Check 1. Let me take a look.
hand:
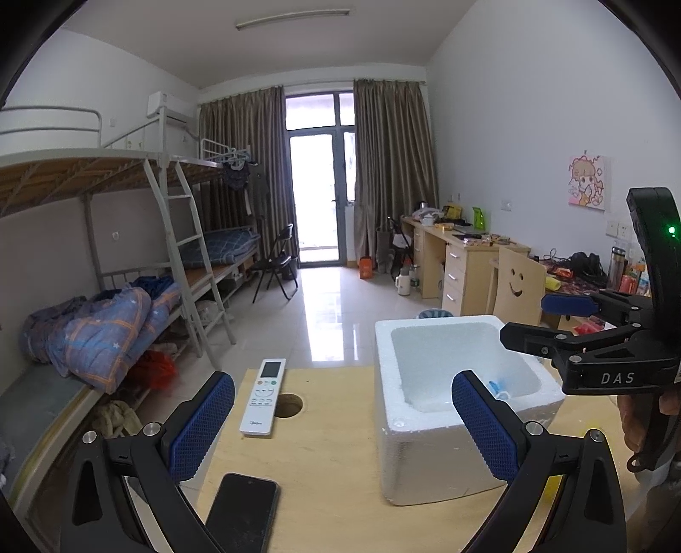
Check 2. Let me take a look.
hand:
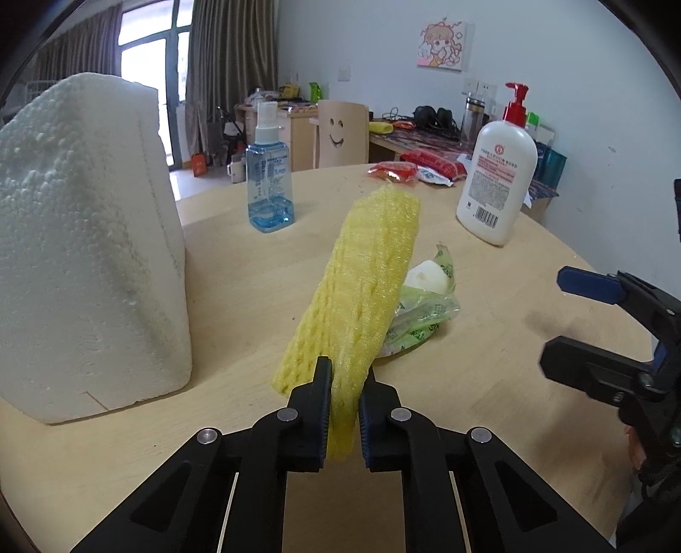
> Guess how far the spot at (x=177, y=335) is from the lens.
Depth: 0.4 ft.
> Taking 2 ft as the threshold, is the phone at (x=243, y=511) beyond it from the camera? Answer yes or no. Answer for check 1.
No
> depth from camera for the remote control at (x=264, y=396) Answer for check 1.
The depth is 1.3 ft.
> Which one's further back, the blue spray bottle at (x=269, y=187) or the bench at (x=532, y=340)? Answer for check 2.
Looks like the blue spray bottle.
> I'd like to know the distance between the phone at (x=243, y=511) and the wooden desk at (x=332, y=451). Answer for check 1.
0.5 ft or so.
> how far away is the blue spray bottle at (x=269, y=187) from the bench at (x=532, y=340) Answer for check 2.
About 0.9 ft.
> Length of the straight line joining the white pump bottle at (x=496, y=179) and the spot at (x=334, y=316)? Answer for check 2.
Close to 0.8 ft.
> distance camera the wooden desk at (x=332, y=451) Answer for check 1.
That's 1.0 ft.
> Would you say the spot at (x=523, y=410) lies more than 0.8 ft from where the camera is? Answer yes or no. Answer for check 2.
No
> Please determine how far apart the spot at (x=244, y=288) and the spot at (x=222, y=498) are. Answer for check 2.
Looks like 0.5 ft.
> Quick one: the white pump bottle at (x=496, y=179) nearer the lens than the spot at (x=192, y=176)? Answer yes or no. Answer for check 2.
Yes
